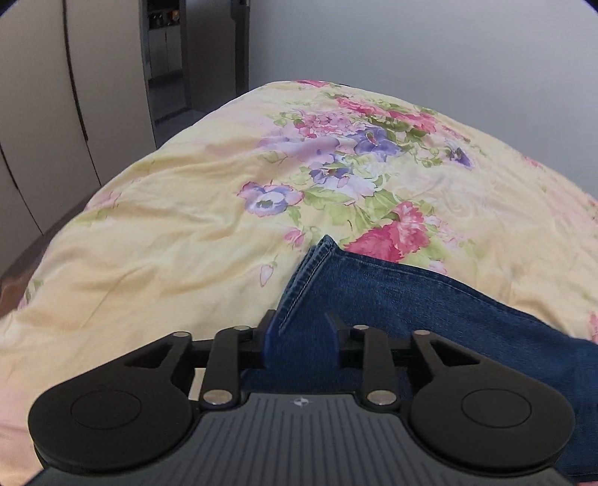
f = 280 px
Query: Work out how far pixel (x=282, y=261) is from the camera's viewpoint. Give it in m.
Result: 0.263 meters
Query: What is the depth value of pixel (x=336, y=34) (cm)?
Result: 140.1 centimeters
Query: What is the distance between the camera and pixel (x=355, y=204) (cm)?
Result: 33.1 centimeters
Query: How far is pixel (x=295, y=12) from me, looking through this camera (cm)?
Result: 138.0 centimeters
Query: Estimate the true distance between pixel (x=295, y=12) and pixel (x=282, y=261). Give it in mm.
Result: 1971 millimeters
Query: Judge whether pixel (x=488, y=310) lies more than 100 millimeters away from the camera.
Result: Yes
